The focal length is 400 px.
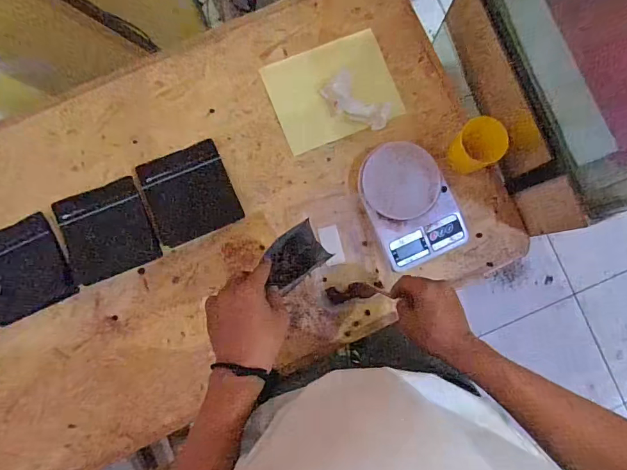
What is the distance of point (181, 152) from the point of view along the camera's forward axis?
26.96 inches

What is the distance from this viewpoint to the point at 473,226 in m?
0.672

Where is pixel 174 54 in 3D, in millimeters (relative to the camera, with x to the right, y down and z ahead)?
(-242, -318, 719)

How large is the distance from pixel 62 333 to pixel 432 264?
60.5cm

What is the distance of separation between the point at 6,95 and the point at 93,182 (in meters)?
0.781

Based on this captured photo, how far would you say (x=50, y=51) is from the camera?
3.743 feet

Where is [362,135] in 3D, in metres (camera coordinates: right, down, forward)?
(0.084, -0.170, 0.684)

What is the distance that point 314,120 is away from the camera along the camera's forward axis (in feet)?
2.250

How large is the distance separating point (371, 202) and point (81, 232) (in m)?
0.473

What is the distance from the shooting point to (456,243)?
25.69 inches

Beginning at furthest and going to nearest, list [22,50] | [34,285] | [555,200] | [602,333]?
[602,333] > [22,50] > [34,285] > [555,200]

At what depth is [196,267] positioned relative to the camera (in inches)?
26.45

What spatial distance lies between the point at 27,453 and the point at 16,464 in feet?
0.078

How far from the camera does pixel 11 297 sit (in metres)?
0.663

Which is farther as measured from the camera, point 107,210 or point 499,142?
point 107,210

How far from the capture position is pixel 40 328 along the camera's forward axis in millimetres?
658

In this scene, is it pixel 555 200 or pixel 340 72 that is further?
pixel 340 72

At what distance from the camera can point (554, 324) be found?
4.506ft

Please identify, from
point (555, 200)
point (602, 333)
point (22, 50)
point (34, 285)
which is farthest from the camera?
point (602, 333)

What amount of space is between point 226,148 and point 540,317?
125.9 centimetres

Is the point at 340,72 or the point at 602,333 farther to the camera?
the point at 602,333

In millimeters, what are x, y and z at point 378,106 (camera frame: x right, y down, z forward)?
(113, -223, 692)

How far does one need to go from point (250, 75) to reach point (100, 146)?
27.9 cm
